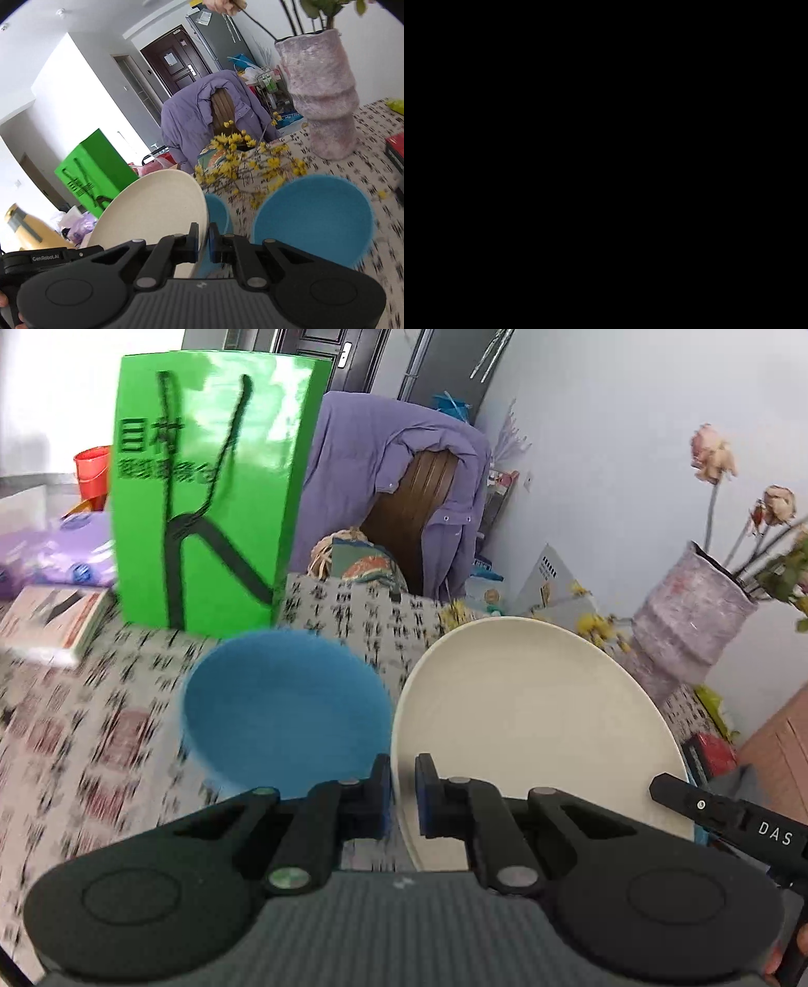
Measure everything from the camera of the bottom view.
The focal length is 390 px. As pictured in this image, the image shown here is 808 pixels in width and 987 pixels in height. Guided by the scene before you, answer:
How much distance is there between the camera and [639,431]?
932 millimetres

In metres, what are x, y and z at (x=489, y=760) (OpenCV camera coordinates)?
(0.044, 0.052, 0.192)

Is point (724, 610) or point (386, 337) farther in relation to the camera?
point (386, 337)

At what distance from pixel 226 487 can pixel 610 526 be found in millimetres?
1173

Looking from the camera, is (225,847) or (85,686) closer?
(225,847)

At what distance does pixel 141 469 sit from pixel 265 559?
0.141 metres

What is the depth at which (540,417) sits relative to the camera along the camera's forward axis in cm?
155.3

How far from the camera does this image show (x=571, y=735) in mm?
214

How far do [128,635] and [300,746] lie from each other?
22.1cm

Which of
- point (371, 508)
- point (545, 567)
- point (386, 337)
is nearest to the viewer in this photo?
point (371, 508)

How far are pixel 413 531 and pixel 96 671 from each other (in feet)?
2.608

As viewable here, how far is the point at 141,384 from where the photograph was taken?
190mm

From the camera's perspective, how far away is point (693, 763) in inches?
17.10

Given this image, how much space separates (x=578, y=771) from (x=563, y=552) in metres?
1.288

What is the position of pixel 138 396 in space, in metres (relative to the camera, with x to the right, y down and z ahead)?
(-0.205, -0.204, 0.196)

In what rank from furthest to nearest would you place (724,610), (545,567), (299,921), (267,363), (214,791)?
(545,567)
(724,610)
(214,791)
(267,363)
(299,921)

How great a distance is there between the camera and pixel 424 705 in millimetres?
180

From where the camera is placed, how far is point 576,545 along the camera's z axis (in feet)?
4.038

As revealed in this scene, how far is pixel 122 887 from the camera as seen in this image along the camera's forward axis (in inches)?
1.73

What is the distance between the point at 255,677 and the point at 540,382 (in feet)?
6.865

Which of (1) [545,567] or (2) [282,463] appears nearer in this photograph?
(2) [282,463]

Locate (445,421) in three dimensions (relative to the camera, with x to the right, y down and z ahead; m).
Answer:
(0.103, -0.584, 0.838)

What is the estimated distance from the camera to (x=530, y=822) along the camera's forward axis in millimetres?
88
